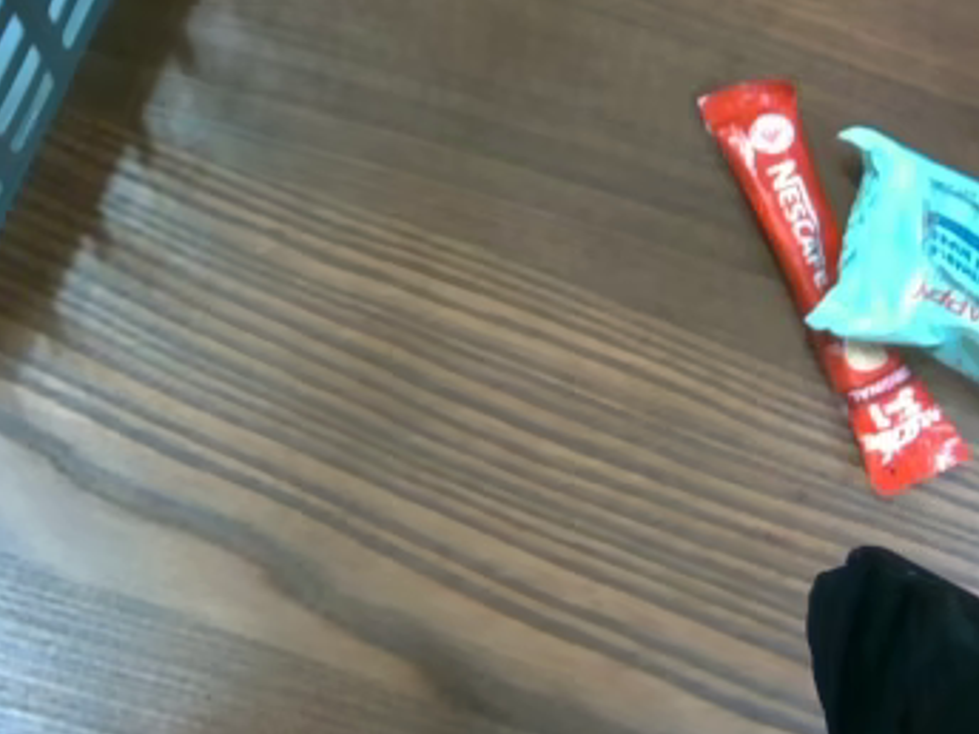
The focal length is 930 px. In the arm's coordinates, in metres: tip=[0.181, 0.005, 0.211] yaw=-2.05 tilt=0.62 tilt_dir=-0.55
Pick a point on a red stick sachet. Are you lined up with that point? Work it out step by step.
Red stick sachet: pixel (914, 448)
Where the gripper would land, going straight down: (359, 472)
Error right in the picture: about 0.191 m
Error up in the picture: about 0.009 m
Picture right, in the arm's axes = (cos(yaw), sin(yaw)) = (cos(-2.05), sin(-2.05)) = (-0.461, -0.887)
Picture up, in the arm's axes = (-sin(yaw), cos(yaw)) = (0.887, -0.461)
Move = error right * picture right + error up * picture up = 0.191 * (-0.461, -0.887) + 0.009 * (0.887, -0.461) = (-0.080, -0.174) m
Goal = tip + move = (0.181, 0.005) + (-0.080, -0.174) = (0.101, -0.169) m
Distance to move = sqrt((-0.080)^2 + (-0.174)^2) = 0.192 m
Lined up (within 0.02 m)? 0.192 >= 0.02, so no
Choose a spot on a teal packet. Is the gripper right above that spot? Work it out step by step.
Teal packet: pixel (971, 283)
Where the gripper would land, going straight down: (359, 472)
Error right in the picture: about 0.200 m
Error up in the picture: about 0.063 m
Picture right, in the arm's axes = (cos(yaw), sin(yaw)) = (cos(-2.05), sin(-2.05)) = (-0.461, -0.887)
Picture up, in the arm's axes = (-sin(yaw), cos(yaw)) = (0.887, -0.461)
Move = error right * picture right + error up * picture up = 0.200 * (-0.461, -0.887) + 0.063 * (0.887, -0.461) = (-0.036, -0.206) m
Goal = tip + move = (0.181, 0.005) + (-0.036, -0.206) = (0.145, -0.201) m
Distance to move = sqrt((-0.036)^2 + (-0.206)^2) = 0.209 m
Lined up (within 0.02 m)? 0.209 >= 0.02, so no
